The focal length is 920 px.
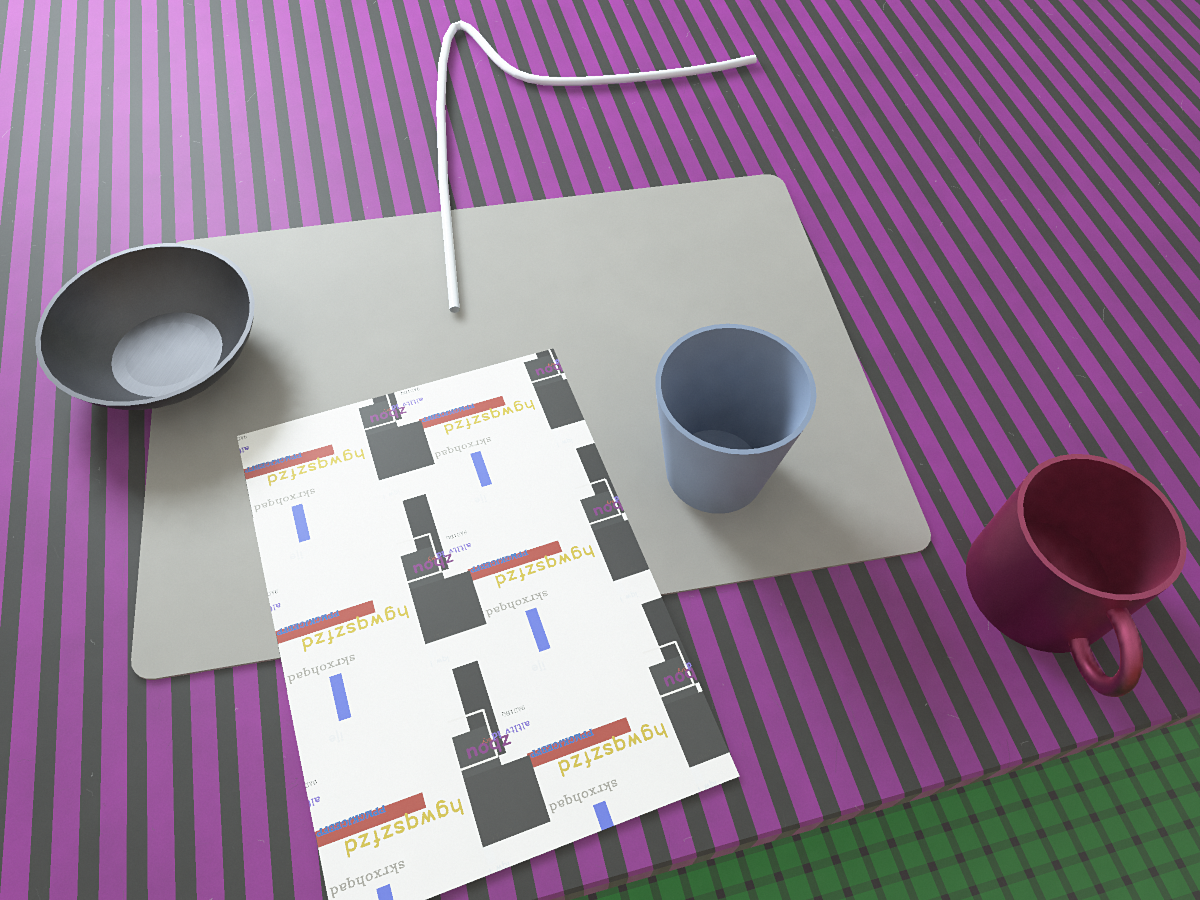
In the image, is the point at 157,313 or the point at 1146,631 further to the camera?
the point at 157,313

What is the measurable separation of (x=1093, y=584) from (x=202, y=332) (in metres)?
0.581

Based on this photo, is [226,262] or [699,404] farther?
[226,262]

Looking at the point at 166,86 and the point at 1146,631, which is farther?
the point at 166,86

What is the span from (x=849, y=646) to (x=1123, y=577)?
0.162 metres

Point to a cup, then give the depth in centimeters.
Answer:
(730, 410), 57.1 centimeters

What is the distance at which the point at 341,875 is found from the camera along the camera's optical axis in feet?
1.471

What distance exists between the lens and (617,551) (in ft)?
1.784

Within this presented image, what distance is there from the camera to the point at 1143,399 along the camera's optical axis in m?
0.614

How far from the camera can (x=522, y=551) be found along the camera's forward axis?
542mm

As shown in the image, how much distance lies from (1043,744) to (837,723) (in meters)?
0.109

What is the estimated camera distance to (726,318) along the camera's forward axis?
64.1cm

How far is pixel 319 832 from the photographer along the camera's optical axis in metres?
0.458

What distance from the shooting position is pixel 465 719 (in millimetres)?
490

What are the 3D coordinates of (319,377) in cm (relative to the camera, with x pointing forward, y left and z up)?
(60.6, 18.4, 4.8)

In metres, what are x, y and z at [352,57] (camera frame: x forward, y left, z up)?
(0.788, 0.211, 0.335)

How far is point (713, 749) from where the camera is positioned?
484mm

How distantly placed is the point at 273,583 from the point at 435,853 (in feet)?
0.583
